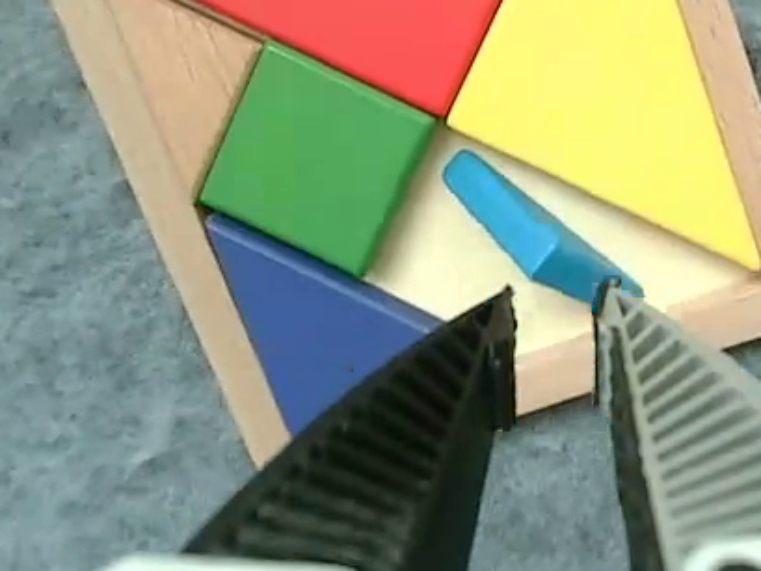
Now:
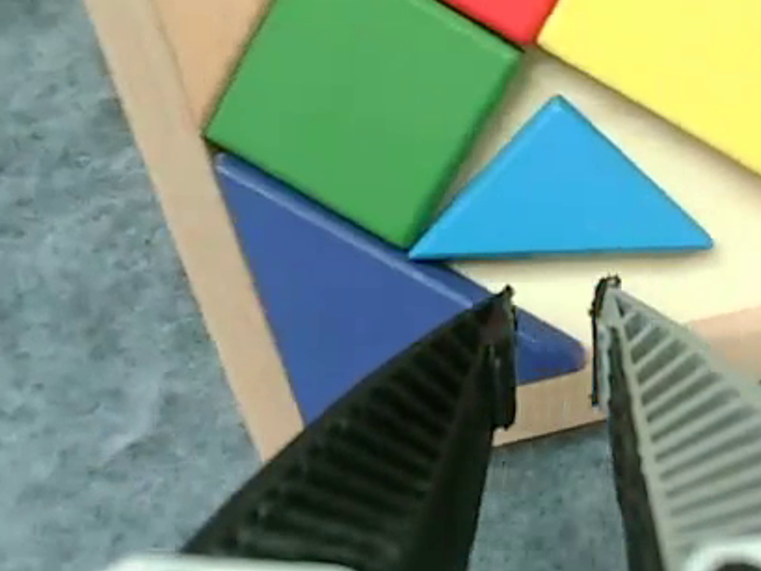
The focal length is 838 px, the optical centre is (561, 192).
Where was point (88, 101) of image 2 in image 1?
[104, 185]
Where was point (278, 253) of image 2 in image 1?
[255, 293]
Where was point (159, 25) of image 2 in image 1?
[156, 122]
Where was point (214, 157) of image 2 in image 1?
[205, 218]
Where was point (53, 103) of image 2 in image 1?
[76, 188]
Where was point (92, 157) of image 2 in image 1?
[109, 229]
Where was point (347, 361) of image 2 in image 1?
[315, 377]
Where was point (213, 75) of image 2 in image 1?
[198, 157]
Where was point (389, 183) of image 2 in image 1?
[338, 231]
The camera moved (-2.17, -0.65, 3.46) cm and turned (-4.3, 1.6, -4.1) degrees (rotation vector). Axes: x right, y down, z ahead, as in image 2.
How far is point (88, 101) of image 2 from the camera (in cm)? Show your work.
Match in image 1: (104, 185)
Lens distortion: small
With the camera's turn undone = (104, 185) rotated by (4.3, -1.6, 4.1) degrees = (75, 87)
Shift in y = 87 − 101 = -14 px
Pixels from centre = 87 − 192 = -105 px
Depth = (focal length × move down − pixels from centre × move ahead) / shift = (838 × (-0.65) − (-105) × 3.46) / (-14) = (-544.7 − (-363.3)) / (-14) = -181.4 / (-14) = 13.0 cm
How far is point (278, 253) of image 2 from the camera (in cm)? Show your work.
Match in image 1: (255, 293)
Lens distortion: small
With the camera's turn undone = (255, 293) rotated by (4.3, -1.6, 4.1) degrees = (226, 207)
Shift in x = 226 − 278 = -52 px
Pixels from centre = 226 − 561 = -335 px
Depth = (focal length × move right − pixels from centre × move ahead) / shift = (838 × (-2.17) − (-335) × 3.46) / (-52) = (-1818.46 − (-1159.1)) / (-52) = -659.36 / (-52) = 12.7 cm
